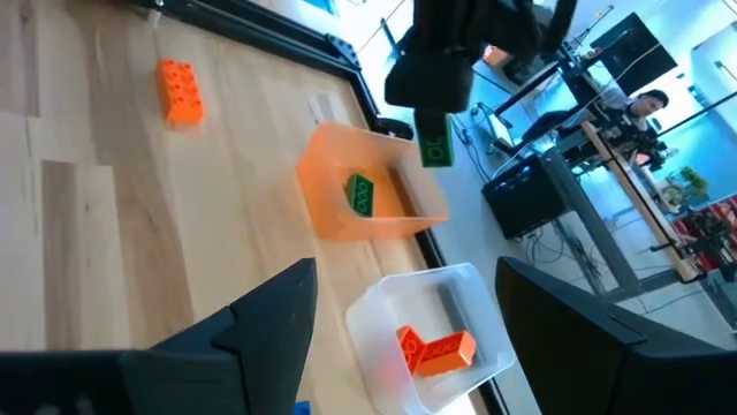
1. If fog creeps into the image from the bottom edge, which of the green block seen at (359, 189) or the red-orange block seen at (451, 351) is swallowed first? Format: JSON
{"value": "the red-orange block"}
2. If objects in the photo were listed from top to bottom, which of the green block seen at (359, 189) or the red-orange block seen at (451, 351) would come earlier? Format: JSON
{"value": "the green block"}
